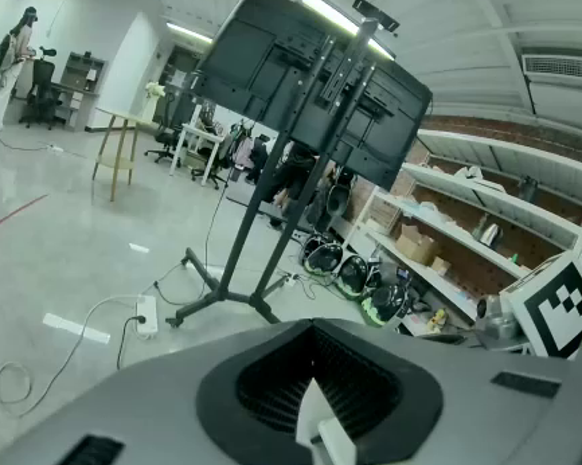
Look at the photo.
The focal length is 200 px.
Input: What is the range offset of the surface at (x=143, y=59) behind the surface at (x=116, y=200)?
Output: 1.57 meters
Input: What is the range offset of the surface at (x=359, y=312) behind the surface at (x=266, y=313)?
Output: 0.61 meters
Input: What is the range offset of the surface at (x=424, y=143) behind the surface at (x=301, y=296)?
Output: 0.51 meters
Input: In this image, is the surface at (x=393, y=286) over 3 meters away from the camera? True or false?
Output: false
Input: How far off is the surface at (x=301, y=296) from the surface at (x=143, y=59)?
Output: 5.66 meters
